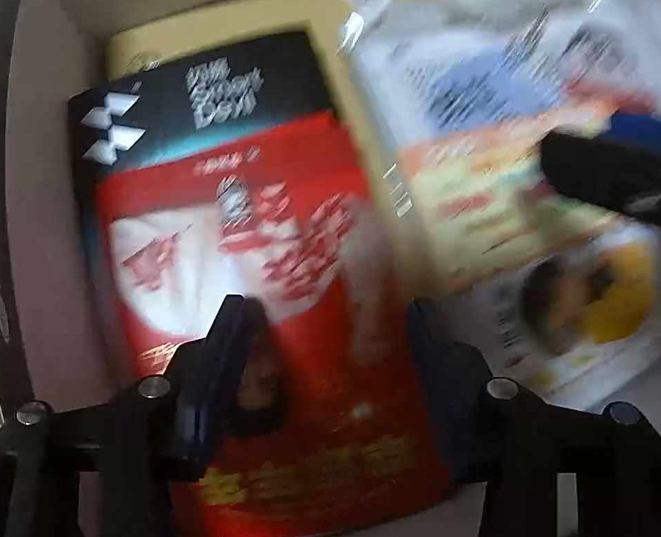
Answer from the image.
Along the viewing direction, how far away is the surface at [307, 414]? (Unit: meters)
Close to 0.136 m.
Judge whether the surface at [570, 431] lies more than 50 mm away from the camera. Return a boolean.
true
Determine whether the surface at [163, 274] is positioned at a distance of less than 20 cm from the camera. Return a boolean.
true
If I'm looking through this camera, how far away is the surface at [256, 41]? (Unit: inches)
That's 5.8 in.
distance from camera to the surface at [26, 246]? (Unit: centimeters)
Its depth is about 10.4 cm.
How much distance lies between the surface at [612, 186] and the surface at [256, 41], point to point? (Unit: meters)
Straight line: 0.135 m.
